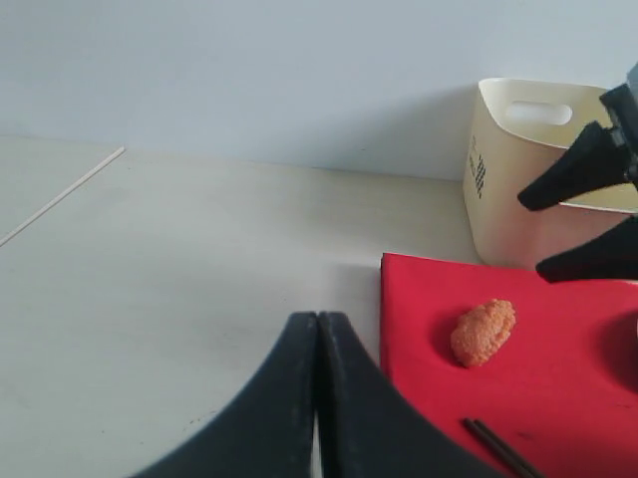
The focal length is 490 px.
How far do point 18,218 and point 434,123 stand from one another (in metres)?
0.509

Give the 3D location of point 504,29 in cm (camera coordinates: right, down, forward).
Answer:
(22.3, -22.3, 58.7)

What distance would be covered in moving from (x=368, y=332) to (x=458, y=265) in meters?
0.128

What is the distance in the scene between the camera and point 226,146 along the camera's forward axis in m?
0.706

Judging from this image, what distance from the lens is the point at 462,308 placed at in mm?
427

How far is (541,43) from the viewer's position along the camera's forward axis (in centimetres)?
59.2

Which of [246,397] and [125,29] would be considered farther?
[125,29]

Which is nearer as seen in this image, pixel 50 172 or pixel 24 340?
pixel 24 340

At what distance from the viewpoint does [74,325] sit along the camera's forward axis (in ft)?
1.325

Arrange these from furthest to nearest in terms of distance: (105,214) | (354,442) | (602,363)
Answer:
(105,214), (602,363), (354,442)

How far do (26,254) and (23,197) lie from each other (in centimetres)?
13.3

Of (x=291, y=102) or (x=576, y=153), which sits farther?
(x=291, y=102)

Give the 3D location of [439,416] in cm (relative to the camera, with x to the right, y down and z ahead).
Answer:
(8.1, 13.3, 32.8)

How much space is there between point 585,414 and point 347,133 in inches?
17.40

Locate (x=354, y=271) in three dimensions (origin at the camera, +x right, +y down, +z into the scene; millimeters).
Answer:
(37, 54, 485)

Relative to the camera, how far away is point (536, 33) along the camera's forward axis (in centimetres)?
58.6

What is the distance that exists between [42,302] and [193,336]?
140 millimetres

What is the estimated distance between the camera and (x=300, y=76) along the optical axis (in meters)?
0.648

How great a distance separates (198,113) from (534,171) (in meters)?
0.452

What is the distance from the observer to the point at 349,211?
0.595 m

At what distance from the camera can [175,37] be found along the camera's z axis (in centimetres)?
64.7

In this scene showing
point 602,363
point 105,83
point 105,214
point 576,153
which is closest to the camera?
point 576,153

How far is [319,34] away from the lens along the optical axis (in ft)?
2.028
